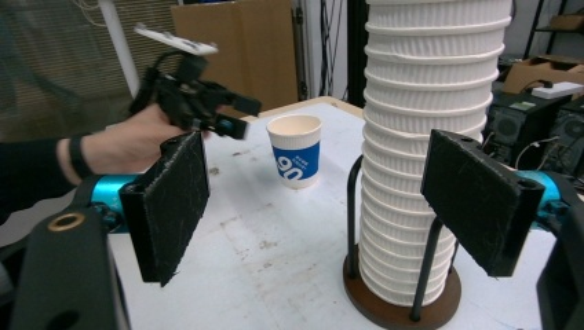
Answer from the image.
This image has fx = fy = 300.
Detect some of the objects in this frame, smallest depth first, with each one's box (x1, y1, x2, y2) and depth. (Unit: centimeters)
- stack of white cups: [359, 0, 511, 307]; 16.0 cm
- blue and white paper cup: [266, 114, 321, 188]; 39.8 cm
- black speaker: [483, 94, 570, 169]; 133.8 cm
- black speaker: [543, 98, 584, 177]; 135.7 cm
- cardboard box: [171, 0, 299, 111]; 180.2 cm
- cardboard box: [503, 55, 584, 94]; 216.4 cm

